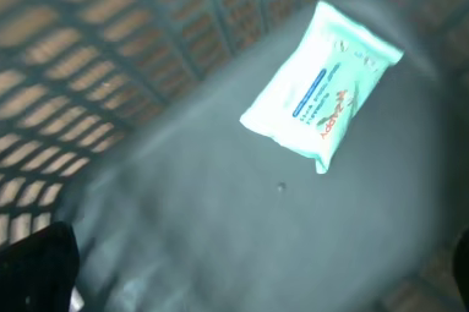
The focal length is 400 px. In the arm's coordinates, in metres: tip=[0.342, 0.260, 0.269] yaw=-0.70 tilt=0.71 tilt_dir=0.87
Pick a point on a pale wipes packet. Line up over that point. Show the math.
Pale wipes packet: pixel (325, 85)
Where the gripper would land: (263, 218)
Gap right in the image ≈ 0.051 m
Gap up in the image ≈ 0.111 m
Image right, in the arm's axes = (cos(yaw), sin(yaw)) = (cos(-0.70), sin(-0.70)) = (0.765, -0.644)
Image up, in the arm's axes = (-sin(yaw), cos(yaw)) = (0.644, 0.765)
Move = gap right · image right + gap up · image up = 0.051 · (0.765, -0.644) + 0.111 · (0.644, 0.765) = (0.110, 0.052) m
New position = tip + move = (0.342, 0.260) + (0.110, 0.052) = (0.452, 0.312) m
Distance to move = √(0.110² + 0.052²) = 0.122 m
Lined up before moving (within 0.02 m)? 0.122 ≥ 0.02, so no
